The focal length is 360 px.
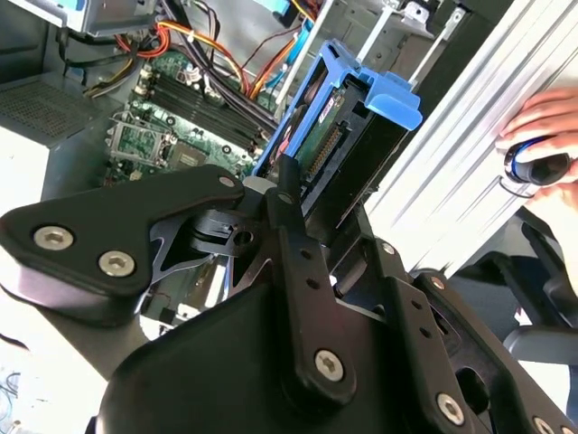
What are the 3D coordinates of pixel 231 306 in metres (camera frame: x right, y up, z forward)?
(-0.012, -0.019, 0.075)

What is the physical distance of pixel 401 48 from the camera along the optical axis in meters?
0.391

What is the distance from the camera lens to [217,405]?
5.6 centimetres

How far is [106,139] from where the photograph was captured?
0.417 m

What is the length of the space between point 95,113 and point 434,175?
0.418 m

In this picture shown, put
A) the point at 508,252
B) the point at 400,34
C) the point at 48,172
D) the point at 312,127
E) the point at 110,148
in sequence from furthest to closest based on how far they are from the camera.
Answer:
the point at 508,252, the point at 110,148, the point at 400,34, the point at 48,172, the point at 312,127

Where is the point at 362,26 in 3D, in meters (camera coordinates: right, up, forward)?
(0.081, 0.203, 0.383)

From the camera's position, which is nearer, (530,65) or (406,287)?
(406,287)

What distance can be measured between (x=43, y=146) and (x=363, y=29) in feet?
1.096

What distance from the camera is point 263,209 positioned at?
116mm

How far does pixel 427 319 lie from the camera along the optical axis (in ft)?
0.291

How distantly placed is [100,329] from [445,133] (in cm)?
46.0

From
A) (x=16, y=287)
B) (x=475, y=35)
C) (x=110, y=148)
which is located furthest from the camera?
(x=110, y=148)

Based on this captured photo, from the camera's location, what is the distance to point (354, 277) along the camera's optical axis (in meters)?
0.125

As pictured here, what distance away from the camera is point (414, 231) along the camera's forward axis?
1.703 feet

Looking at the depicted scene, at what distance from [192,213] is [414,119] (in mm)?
80

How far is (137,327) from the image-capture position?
0.070 metres

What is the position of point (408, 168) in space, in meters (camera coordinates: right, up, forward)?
(0.159, 0.061, 0.469)

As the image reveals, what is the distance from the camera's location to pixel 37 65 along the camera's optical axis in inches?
15.79

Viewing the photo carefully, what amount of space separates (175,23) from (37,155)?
0.165m

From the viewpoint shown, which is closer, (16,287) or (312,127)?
(16,287)

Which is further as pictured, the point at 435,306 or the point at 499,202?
the point at 499,202

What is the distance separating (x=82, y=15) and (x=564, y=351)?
0.902m
